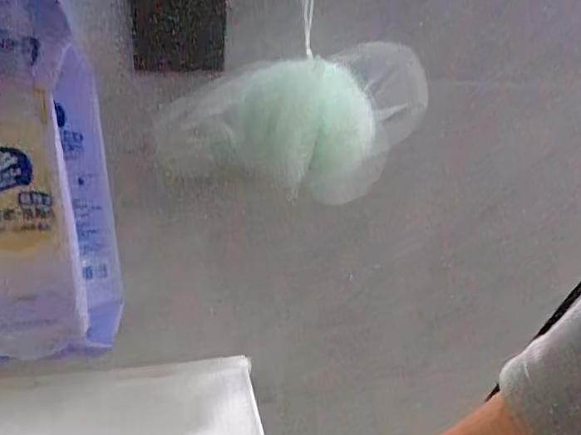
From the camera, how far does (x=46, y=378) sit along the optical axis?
2.154ft

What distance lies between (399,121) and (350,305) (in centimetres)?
27.2

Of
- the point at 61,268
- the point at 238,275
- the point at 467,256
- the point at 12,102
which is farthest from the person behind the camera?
the point at 467,256

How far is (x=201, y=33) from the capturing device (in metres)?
0.47

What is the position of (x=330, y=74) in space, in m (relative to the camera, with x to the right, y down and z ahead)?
(0.037, -0.132, 0.566)

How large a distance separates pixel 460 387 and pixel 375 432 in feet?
0.45

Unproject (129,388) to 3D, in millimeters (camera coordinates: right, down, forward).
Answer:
(-177, 188, 674)

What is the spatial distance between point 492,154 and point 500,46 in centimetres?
12.8

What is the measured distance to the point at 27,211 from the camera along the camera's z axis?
0.59 meters

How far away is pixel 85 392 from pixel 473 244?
501 mm

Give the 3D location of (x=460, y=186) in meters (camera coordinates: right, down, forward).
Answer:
(0.205, -0.038, 0.742)

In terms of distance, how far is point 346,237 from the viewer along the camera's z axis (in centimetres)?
71.9

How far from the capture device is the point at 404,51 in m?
0.64

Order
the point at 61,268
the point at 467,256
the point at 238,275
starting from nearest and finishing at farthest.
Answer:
the point at 61,268
the point at 238,275
the point at 467,256

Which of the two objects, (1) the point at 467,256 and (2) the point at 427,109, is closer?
(2) the point at 427,109

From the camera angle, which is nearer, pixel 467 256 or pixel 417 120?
pixel 417 120

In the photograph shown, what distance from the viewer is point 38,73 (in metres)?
0.54

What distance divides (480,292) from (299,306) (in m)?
0.26

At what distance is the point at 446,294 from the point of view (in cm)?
82.4

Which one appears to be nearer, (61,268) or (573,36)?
(61,268)

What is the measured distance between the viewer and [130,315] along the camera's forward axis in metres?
0.68

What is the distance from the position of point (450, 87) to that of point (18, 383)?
0.55 meters

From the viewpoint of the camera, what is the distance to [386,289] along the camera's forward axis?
2.580 feet
